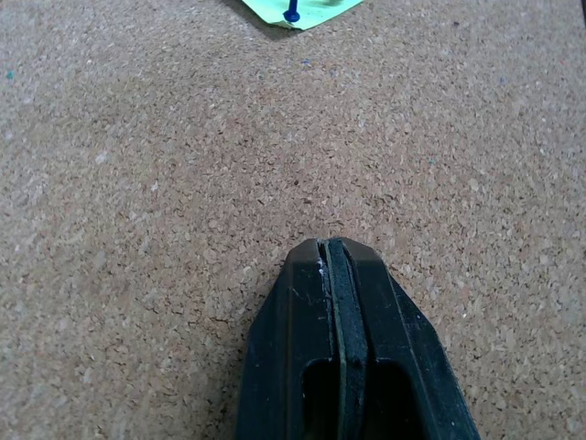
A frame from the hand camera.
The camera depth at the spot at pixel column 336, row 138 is 12.6 centimetres.
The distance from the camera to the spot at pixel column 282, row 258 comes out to 10.6 centimetres.
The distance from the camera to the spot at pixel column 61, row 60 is 14.6 centimetres.
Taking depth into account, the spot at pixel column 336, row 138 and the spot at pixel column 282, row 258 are 4.8 centimetres apart.
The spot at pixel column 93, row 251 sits 10.7 centimetres from the camera.
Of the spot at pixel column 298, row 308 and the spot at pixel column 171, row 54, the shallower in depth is the spot at pixel column 298, row 308.
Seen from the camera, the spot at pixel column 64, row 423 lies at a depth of 8.6 centimetres.
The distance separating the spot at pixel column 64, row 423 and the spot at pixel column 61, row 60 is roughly 13.6 centimetres.
